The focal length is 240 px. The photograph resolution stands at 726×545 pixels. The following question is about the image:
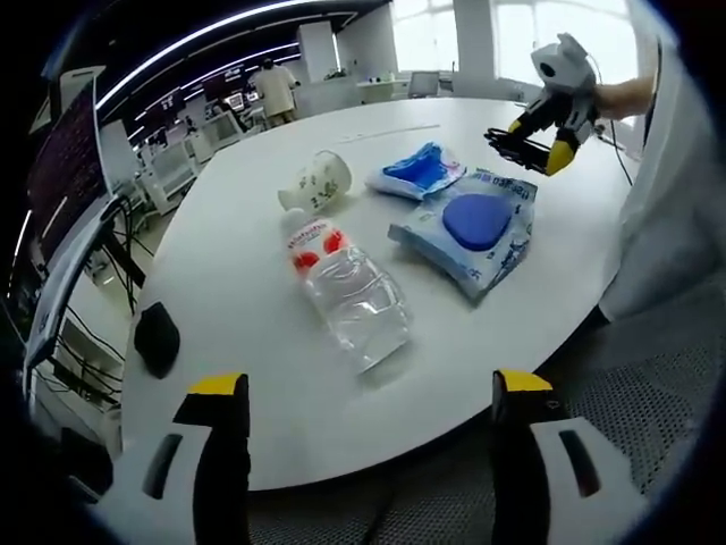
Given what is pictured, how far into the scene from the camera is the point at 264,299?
0.720ft

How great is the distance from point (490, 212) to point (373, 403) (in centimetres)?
23.5

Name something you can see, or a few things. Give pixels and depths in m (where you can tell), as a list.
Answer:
- black mouse (157,338)
- coil (513,141): 0.218 m
- bottle (352,298): 0.159 m

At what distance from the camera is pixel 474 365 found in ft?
0.503

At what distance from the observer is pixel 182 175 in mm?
1761

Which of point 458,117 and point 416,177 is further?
point 458,117

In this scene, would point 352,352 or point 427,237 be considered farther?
point 427,237

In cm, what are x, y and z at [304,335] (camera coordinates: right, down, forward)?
(-5.5, 5.4, 18.8)

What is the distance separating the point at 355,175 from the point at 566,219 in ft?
1.105

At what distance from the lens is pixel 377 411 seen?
0.141 meters

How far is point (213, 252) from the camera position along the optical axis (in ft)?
0.942

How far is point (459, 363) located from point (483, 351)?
0.022 meters

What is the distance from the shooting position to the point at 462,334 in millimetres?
171

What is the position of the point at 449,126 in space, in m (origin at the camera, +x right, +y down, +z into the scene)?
(0.221, -0.401, 0.560)

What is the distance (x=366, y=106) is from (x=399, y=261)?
100.4 cm

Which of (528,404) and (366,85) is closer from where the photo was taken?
(528,404)

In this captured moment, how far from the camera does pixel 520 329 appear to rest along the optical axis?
164mm

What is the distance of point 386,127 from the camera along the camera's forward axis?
583mm
